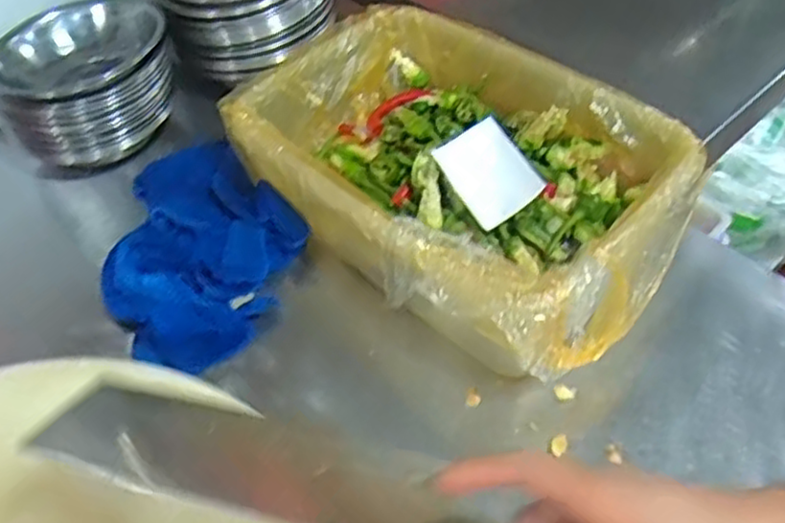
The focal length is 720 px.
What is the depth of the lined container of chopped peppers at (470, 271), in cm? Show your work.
Endpoints: (291, 53), (655, 293)
Actual size ≈ 36.6 cm
Size in pixels = √((655 − 291)² + (293 − 53)²) = 436 px
Distance = focal length × actual size / size in pixels = 720 × 36.6 / 436 = 60.4 cm
